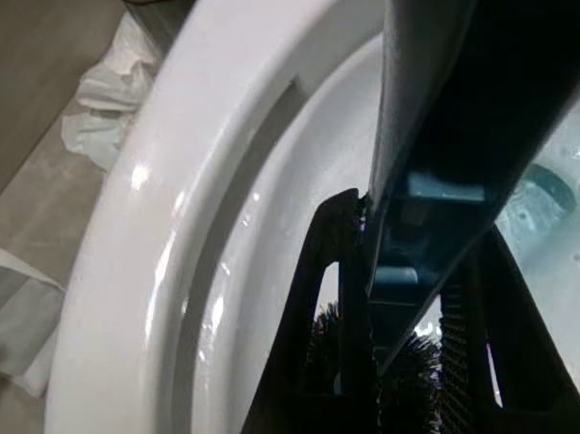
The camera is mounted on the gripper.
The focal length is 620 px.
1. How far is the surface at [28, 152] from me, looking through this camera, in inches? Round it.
30 in
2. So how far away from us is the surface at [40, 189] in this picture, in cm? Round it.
76 cm
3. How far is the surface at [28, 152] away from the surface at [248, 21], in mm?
560 mm
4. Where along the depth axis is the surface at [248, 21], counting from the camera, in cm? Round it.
28 cm
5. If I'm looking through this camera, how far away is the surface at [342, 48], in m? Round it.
0.32 m
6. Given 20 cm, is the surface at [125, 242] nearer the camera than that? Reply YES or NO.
NO
